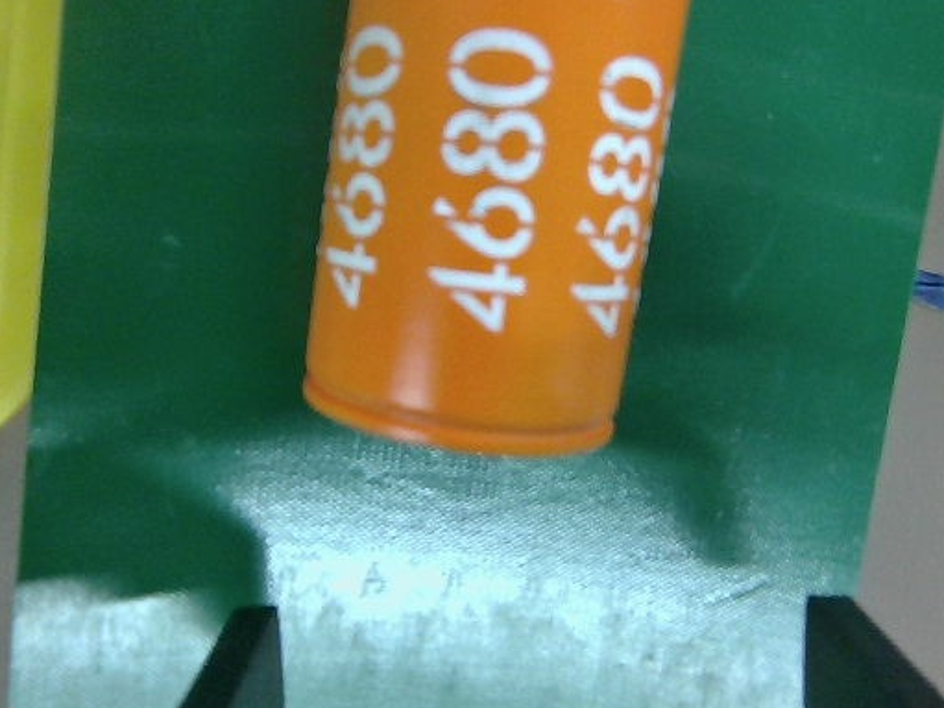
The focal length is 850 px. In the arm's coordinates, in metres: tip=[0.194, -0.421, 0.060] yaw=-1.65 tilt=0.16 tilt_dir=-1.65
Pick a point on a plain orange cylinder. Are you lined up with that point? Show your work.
Plain orange cylinder: pixel (520, 0)
Where the gripper would land: (537, 626)
Error right in the image ≈ -0.011 m
Error up in the image ≈ 0.103 m
Image right, in the arm's axes = (cos(yaw), sin(yaw)) = (cos(-1.65), sin(-1.65)) = (-0.079, -0.997)
Image up, in the arm's axes = (-sin(yaw), cos(yaw)) = (0.997, -0.079)
Move = error right × image right + error up × image up = -0.011 × (-0.079, -0.997) + 0.103 × (0.997, -0.079) = (0.104, 0.003) m
Target = tip + move = (0.194, -0.421) + (0.104, 0.003) = (0.298, -0.418) m
Distance to move = √(0.104² + 0.003²) = 0.104 m
Lined up (within 0.02 m)? 0.104 ≥ 0.02, so no
